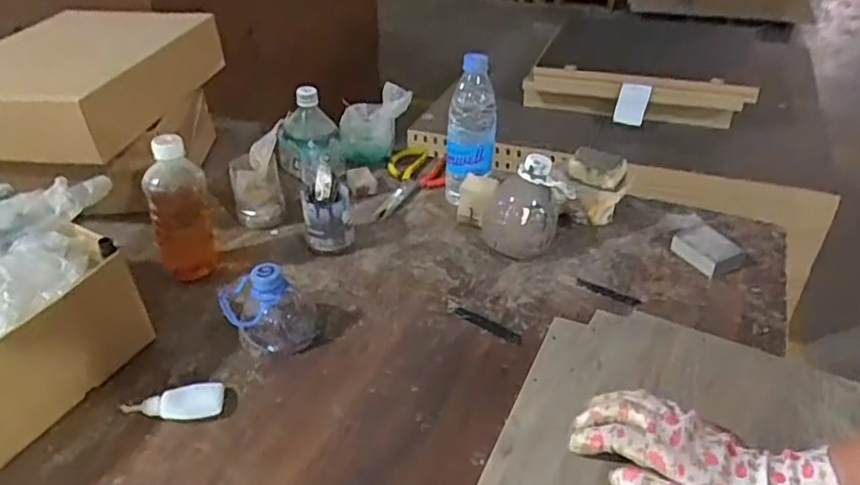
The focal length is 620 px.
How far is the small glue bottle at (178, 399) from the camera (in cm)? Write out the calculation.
Endpoints: (120, 410), (224, 396)
True span ≈ 10.1 cm
Apparent span = √((224 − 120)² + (410 − 396)²) = 105 px
Depth = focal length × true span / apparent span = 620 × 10.1 / 105 = 59.6 cm
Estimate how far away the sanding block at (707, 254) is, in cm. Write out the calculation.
Endpoints: (679, 230), (735, 269)
True span ≈ 8.4 cm
Apparent span = √((735 − 679)² + (269 − 230)²) = 68 px
Depth = focal length × true span / apparent span = 620 × 8.4 / 68 = 76.6 cm
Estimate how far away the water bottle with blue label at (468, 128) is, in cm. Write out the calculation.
Endpoints: (466, 53), (456, 205)
True span ≈ 20.9 cm
Apparent span = √((466 − 456)² + (205 − 53)²) = 152 px
Depth = focal length × true span / apparent span = 620 × 20.9 / 152 = 85.2 cm
